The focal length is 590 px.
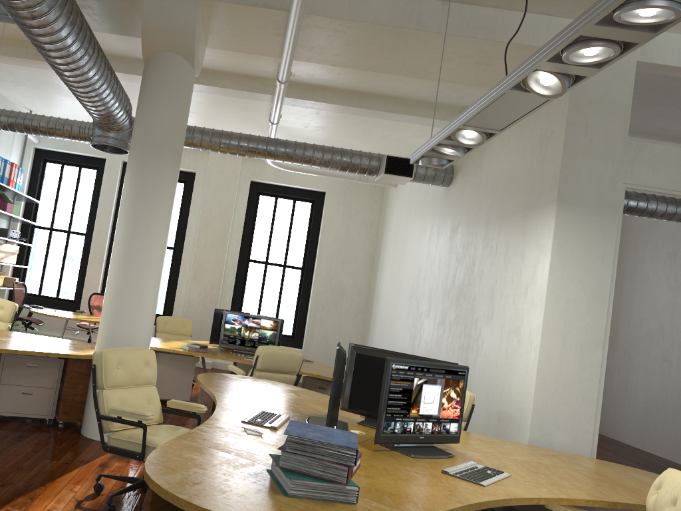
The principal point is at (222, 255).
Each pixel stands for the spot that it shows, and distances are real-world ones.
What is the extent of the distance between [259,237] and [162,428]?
626 inches

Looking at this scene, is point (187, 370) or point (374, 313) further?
point (374, 313)

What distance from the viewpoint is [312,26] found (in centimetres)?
558

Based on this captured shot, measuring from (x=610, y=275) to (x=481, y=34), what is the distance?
7.92ft

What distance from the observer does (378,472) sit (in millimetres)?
2997

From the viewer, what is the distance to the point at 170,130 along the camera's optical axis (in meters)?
5.65

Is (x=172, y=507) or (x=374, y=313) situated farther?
(x=374, y=313)

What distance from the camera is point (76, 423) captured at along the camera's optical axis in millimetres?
5904

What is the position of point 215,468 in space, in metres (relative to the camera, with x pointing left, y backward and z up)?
(0.03, -2.60, -0.94)

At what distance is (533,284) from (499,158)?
1817 millimetres

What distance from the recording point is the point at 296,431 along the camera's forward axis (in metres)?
2.57

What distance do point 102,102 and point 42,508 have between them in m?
4.30

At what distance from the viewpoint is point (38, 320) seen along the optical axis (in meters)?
10.4

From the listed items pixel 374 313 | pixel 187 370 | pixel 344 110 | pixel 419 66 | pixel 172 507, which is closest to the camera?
pixel 172 507

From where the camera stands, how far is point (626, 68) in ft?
17.2

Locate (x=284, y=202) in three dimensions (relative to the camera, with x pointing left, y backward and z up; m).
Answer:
(-2.10, -20.09, 1.80)

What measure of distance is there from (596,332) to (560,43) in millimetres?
3320

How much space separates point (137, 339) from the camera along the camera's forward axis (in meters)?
5.53

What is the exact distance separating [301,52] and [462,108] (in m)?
2.87

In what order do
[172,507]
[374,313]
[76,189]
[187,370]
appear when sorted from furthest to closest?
[76,189] > [374,313] > [187,370] > [172,507]

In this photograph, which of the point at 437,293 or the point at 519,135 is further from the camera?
the point at 437,293

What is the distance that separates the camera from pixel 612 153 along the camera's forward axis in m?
5.20

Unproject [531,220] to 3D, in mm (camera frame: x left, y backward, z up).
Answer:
(-2931, -5594, 331)
